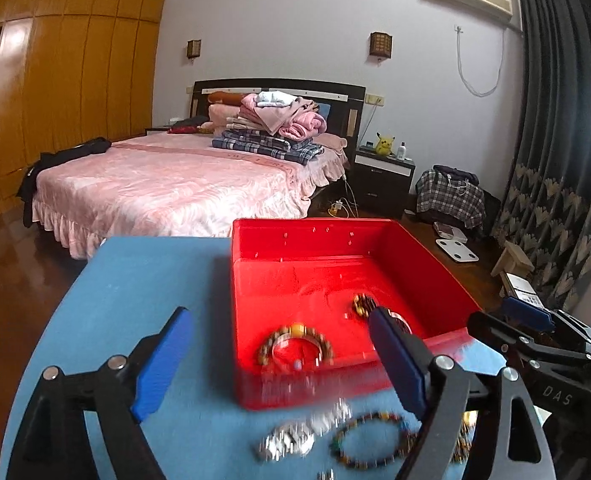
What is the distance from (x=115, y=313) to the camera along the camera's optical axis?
0.237 meters

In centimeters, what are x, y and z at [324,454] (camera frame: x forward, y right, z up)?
(14.8, 2.5, -16.5)

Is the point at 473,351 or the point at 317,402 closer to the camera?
the point at 317,402

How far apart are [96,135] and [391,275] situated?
339.0 cm

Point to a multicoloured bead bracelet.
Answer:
(368,439)

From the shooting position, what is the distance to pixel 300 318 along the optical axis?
0.925ft

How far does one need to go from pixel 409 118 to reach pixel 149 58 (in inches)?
130.05

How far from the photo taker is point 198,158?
1.129 m

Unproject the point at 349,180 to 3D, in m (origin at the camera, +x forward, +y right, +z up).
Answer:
(2.005, 0.432, 0.475)

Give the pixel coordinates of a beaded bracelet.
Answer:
(295, 349)

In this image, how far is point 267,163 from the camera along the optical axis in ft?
3.867

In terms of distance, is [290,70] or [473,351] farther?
[290,70]

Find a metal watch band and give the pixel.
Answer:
(303, 431)

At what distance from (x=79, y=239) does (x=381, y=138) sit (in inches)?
78.81

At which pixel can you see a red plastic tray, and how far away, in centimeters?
[427, 257], 30.9 centimeters

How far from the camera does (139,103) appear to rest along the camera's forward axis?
2.661 metres

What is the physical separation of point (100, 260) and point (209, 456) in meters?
0.323

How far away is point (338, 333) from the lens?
10.53 inches

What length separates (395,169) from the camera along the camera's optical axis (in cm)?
183.7

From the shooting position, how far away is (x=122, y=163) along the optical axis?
99.5 cm

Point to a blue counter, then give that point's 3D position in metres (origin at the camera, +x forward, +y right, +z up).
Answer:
[144, 287], at (0.285, -0.190, -0.060)

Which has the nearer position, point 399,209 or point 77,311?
point 77,311
